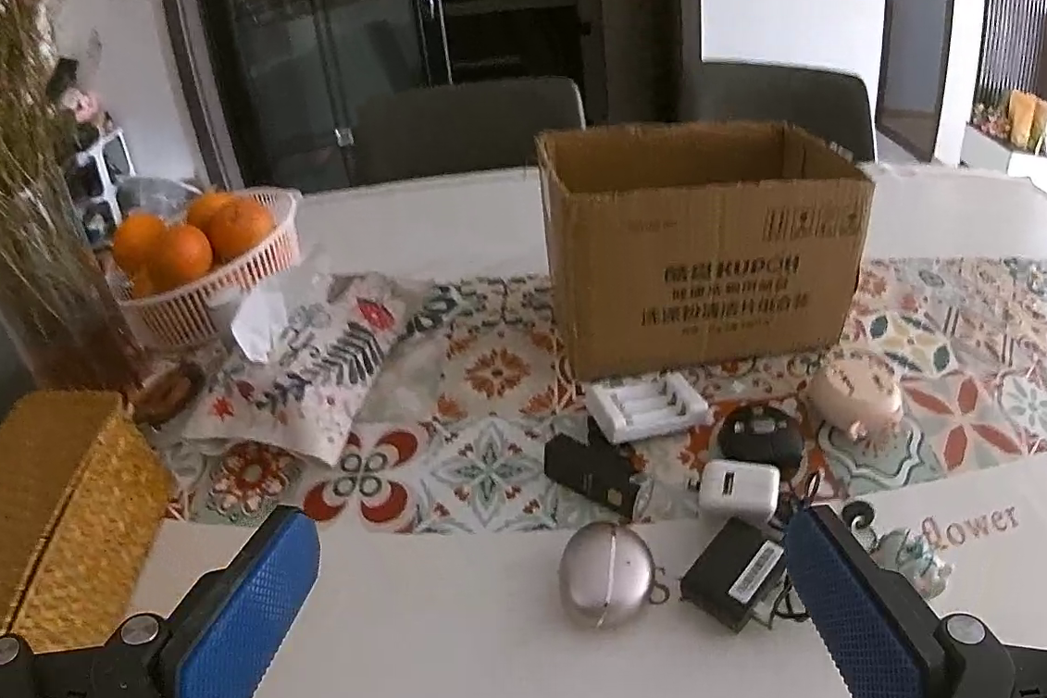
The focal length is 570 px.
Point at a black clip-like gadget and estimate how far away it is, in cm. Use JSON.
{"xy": [592, 472], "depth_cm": 33.8}
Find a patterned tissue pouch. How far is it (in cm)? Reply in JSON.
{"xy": [318, 359], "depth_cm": 39.1}
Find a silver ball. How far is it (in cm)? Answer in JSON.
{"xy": [607, 577], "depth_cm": 27.9}
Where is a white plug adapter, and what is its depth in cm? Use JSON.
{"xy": [740, 491], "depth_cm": 29.4}
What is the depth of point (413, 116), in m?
0.81
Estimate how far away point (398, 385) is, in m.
0.45
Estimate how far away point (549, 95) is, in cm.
79.3
